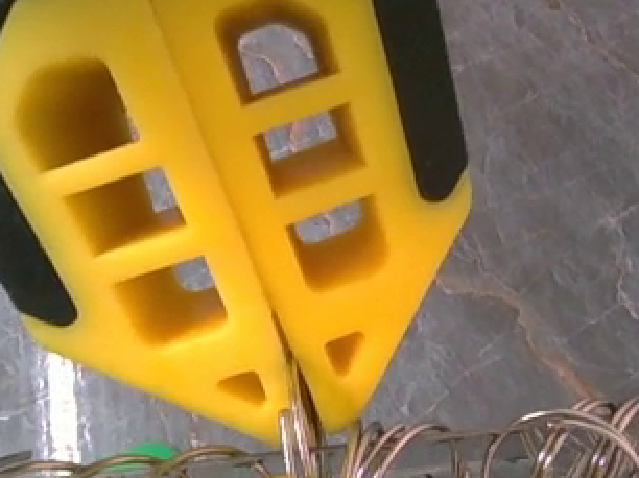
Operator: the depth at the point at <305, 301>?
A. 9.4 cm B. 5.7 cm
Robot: A
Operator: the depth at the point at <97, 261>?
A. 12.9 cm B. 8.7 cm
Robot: B
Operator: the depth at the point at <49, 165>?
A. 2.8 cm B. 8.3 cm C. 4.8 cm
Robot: B
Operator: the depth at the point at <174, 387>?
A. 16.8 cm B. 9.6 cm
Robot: B
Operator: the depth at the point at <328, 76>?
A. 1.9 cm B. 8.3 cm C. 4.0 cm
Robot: B
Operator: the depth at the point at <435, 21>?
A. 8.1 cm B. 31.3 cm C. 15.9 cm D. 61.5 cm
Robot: A
